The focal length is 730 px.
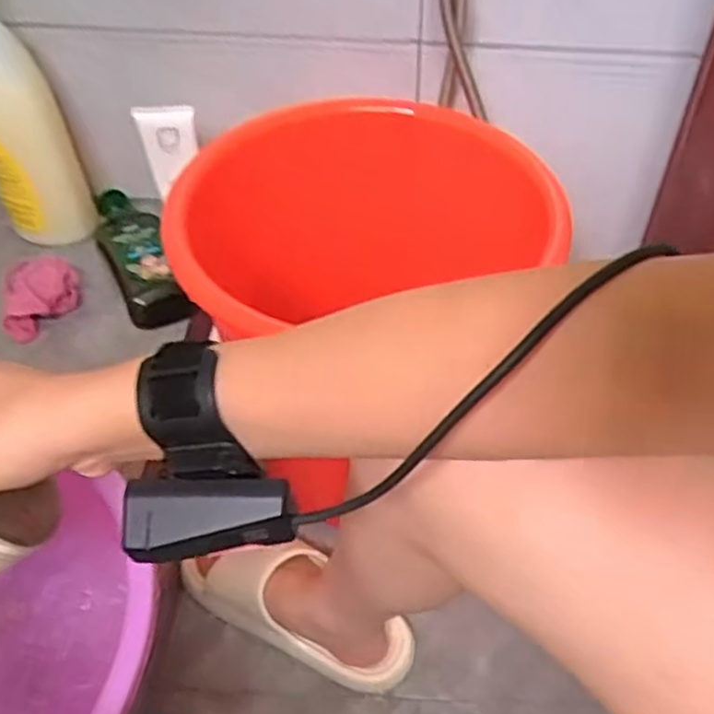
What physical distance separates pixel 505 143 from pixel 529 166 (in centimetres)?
3.4

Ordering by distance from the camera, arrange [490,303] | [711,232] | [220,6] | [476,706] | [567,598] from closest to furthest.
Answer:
[490,303] → [567,598] → [476,706] → [711,232] → [220,6]

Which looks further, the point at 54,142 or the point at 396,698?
the point at 54,142

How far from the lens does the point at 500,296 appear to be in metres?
0.281

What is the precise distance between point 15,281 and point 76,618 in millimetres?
379

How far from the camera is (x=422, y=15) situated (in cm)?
74.6

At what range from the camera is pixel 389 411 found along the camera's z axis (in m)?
0.287

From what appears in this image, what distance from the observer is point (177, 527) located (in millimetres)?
306

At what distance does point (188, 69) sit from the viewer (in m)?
0.831

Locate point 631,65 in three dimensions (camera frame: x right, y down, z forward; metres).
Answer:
(0.282, -0.295, 0.756)

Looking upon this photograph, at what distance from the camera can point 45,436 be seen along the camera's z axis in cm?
33.3

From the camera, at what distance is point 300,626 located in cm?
68.8

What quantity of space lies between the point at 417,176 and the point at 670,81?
29.0cm

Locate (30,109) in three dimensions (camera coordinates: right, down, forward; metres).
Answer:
(-0.317, -0.240, 0.773)

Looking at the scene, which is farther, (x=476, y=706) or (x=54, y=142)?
(x=54, y=142)

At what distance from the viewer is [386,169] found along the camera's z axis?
759 mm

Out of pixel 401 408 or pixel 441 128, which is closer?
pixel 401 408

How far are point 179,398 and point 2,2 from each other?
2.142 ft

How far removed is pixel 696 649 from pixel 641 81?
25.28 inches

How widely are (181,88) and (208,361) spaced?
0.621 m

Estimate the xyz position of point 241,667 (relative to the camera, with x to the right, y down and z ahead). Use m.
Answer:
(-0.114, 0.311, 0.722)

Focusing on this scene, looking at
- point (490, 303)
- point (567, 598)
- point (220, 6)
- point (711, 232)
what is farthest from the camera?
point (220, 6)

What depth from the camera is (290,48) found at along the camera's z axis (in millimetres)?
800
